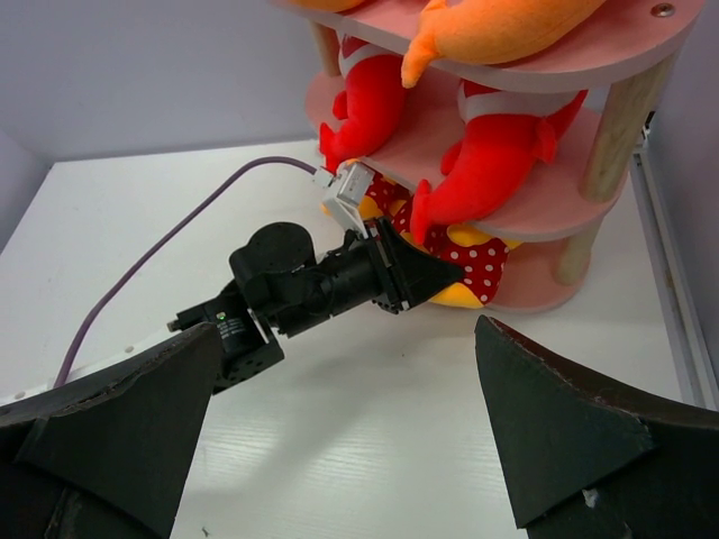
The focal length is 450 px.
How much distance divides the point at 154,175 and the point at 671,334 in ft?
2.854

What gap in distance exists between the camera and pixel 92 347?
681 millimetres

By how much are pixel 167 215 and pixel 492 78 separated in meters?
0.669

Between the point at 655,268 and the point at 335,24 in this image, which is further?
the point at 655,268

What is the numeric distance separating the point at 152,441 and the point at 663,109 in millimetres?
747

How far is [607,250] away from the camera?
573mm

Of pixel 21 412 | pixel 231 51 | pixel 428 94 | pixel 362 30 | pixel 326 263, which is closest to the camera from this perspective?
pixel 21 412

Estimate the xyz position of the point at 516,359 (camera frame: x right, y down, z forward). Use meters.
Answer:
(0.038, 0.021, 0.109)

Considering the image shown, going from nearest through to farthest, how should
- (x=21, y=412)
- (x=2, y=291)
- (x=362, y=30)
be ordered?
(x=21, y=412), (x=362, y=30), (x=2, y=291)

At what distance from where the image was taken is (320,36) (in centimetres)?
52.2

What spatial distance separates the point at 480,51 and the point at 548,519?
23.7cm

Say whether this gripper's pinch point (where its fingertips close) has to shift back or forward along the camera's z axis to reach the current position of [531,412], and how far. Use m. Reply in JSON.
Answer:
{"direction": "back", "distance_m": 0.050}

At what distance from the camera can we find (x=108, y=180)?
2.872ft

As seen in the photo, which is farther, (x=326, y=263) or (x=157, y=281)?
(x=157, y=281)

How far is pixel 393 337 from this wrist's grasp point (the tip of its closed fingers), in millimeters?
439

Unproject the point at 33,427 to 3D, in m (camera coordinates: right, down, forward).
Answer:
(-0.050, 0.023, 0.067)

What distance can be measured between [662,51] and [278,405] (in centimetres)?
51.8

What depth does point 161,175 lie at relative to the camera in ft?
2.774

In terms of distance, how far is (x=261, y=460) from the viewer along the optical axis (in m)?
0.540

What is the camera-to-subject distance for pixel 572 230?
0.389m

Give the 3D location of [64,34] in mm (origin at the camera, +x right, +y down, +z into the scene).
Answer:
(-462, -371, 683)

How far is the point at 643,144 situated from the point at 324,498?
65.8cm

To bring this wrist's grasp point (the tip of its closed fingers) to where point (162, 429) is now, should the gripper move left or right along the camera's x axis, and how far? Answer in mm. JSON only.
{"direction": "left", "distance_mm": 43}

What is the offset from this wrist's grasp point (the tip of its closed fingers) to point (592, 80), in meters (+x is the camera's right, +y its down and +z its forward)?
(0.139, -0.131, 0.105)

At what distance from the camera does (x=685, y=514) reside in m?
0.057

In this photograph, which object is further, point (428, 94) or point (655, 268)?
point (655, 268)

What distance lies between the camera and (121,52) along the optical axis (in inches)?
27.42
